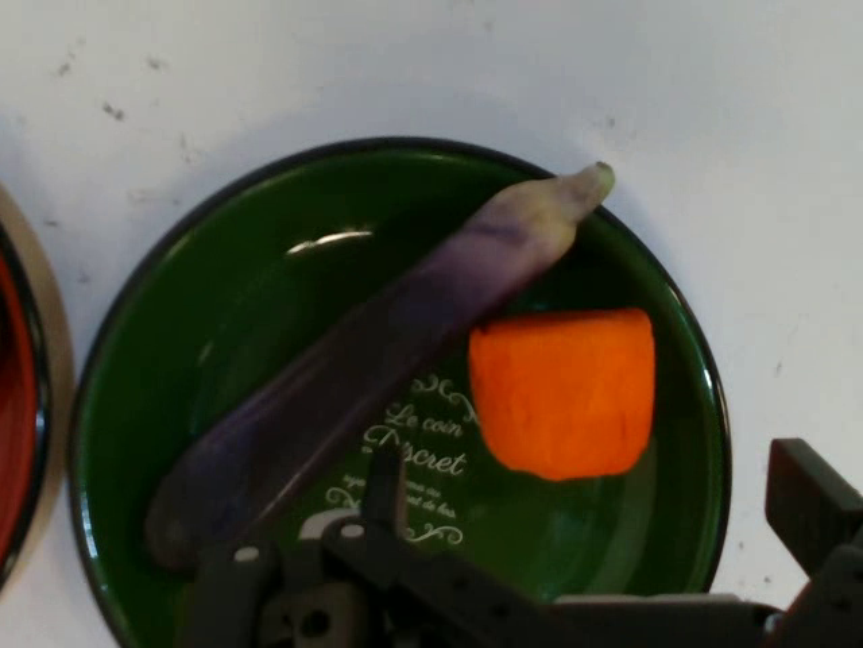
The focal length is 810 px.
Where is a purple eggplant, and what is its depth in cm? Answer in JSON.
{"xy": [364, 363], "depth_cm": 26.6}
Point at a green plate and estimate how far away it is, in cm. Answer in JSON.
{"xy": [163, 350], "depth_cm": 28.8}
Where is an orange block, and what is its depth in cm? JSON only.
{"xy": [564, 392], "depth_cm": 25.0}
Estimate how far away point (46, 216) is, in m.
0.309
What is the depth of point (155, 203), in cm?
31.0
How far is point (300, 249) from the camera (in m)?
0.300
